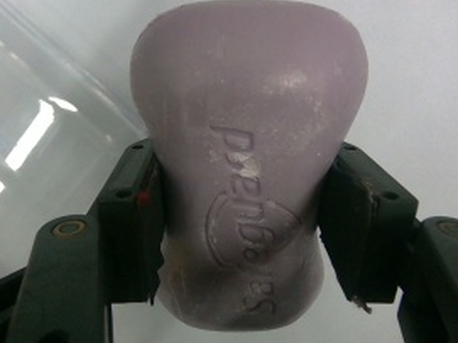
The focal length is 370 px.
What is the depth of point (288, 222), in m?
0.077
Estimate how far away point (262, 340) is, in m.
0.160
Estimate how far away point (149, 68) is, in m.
0.071
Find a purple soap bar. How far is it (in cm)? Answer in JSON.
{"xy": [249, 66], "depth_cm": 6.6}
